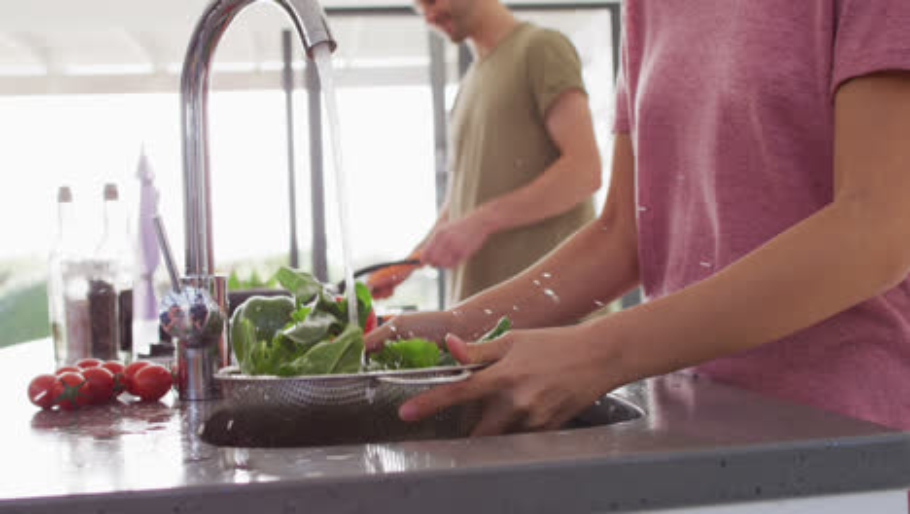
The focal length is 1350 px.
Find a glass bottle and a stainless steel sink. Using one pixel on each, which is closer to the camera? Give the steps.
Glass bottle: pixel (57, 271), depth ≈ 188.0 cm
Stainless steel sink: pixel (352, 431), depth ≈ 134.8 cm
Comparison: 134.8 < 188.0
Closer to the camera: stainless steel sink
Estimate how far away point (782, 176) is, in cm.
139.4
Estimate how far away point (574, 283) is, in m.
1.64
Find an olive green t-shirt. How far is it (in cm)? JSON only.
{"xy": [510, 148], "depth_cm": 257.6}
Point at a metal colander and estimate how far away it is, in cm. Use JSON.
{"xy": [333, 407], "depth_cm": 129.0}
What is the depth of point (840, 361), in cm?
134.1
